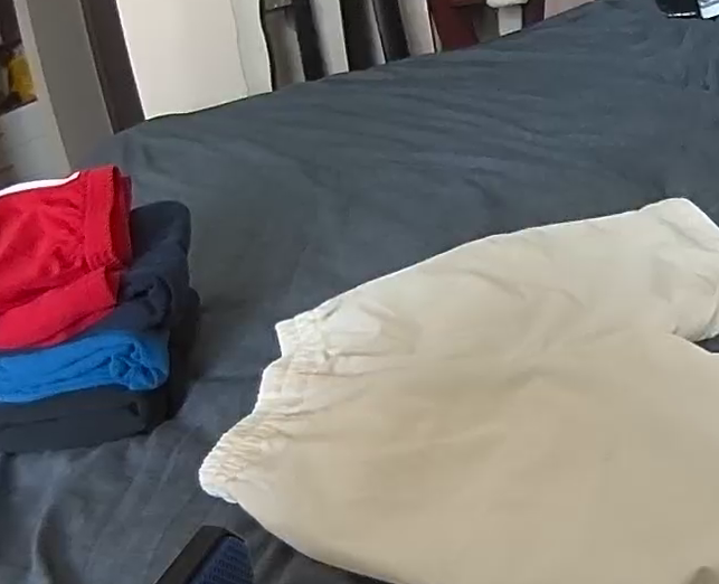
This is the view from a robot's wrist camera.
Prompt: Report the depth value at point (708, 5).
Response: 1.53 m.

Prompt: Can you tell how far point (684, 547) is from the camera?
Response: 0.27 m.

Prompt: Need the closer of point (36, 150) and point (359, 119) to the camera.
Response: Point (359, 119).

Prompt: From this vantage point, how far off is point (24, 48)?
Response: 3.26 m.

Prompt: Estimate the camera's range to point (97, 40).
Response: 3.68 m.

